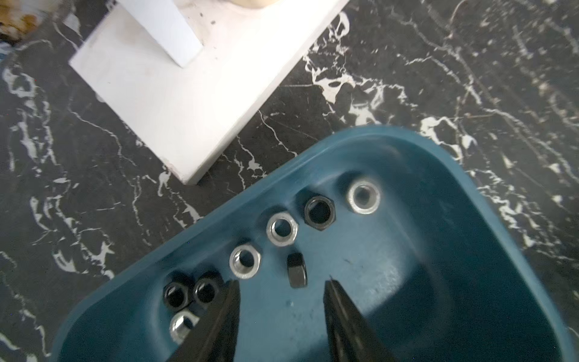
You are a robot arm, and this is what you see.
To aim directly at the storage box located at 452,165, the end effector must shift, in its own camera frame, up.
To bring the tool in line with the storage box located at 452,165, nudge it right.
Measured from the fingertips, the nuts located at 282,228 is 6.9 centimetres away.
The sideways correction needed to align the end effector with the upright black nut located at 296,270 is 0.9 centimetres to the right.
From the viewpoint of this photo, the upright black nut located at 296,270 is 14.2 centimetres away.
Counting only the direction the gripper points, the storage box located at 452,165 is ahead of the jaw tips by 2.6 centimetres.
